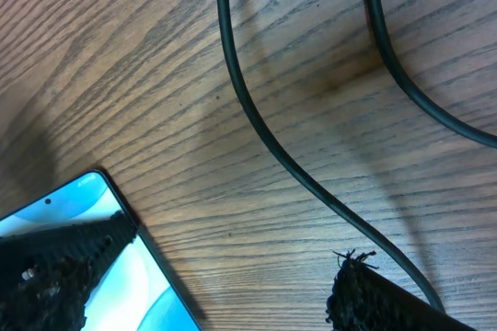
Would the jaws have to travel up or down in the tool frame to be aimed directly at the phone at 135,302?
The gripper should go down.
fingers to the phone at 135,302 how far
My estimate: 15.7 cm.
